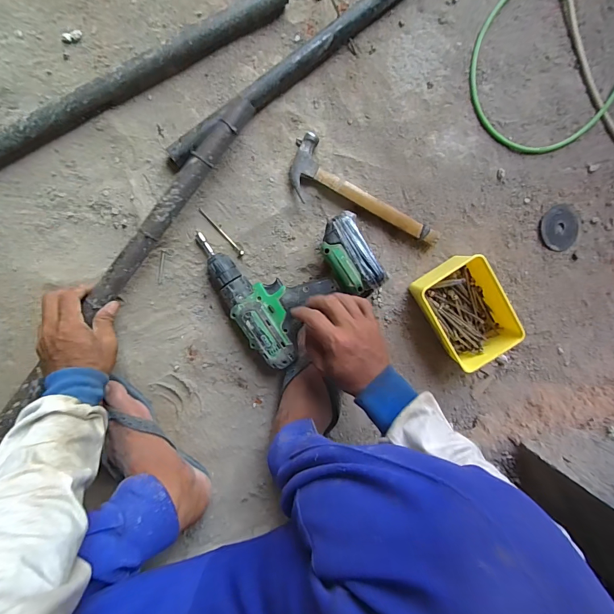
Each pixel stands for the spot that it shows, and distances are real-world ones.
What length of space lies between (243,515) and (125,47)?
73.7 centimetres

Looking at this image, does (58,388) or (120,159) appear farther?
(120,159)

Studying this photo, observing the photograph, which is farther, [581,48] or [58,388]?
[581,48]

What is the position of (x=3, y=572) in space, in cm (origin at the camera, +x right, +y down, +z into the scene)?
(-21.9, 19.1, 27.4)

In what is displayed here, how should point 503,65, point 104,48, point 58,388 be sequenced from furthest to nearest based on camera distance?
1. point 503,65
2. point 104,48
3. point 58,388

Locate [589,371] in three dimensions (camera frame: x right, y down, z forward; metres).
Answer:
(0.493, 0.111, 0.629)

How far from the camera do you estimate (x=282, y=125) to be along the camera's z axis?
0.550 metres

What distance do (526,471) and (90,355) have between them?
0.638 m

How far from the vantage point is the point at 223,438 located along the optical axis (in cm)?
59.8

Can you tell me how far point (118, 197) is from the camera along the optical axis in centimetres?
52.5

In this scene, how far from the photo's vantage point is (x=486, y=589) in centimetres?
16.8

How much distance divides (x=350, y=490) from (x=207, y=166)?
1.378ft

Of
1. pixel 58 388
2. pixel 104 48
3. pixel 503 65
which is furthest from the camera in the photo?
pixel 503 65

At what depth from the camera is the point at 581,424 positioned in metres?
0.573

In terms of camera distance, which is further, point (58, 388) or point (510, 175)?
point (510, 175)

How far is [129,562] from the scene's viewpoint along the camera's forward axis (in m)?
0.425

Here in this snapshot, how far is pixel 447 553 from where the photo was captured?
18.8 centimetres

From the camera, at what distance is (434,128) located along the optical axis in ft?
1.862

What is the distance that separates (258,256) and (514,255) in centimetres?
43.3

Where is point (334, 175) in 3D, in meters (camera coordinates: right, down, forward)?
(0.042, -0.204, 0.550)

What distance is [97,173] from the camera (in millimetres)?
519

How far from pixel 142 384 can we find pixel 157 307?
118mm

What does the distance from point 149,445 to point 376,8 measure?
71.6 cm
